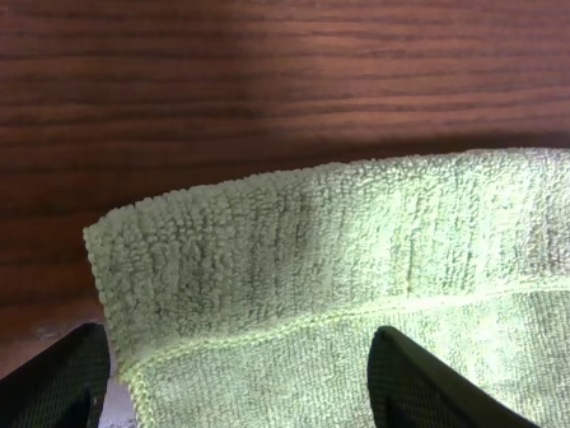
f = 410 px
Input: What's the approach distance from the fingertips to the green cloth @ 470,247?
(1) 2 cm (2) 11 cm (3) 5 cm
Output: 3
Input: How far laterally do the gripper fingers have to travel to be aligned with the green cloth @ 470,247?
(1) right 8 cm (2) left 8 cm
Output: 1
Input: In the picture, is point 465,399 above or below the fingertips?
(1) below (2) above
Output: 1
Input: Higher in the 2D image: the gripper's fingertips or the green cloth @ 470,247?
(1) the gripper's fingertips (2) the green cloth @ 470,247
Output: 2
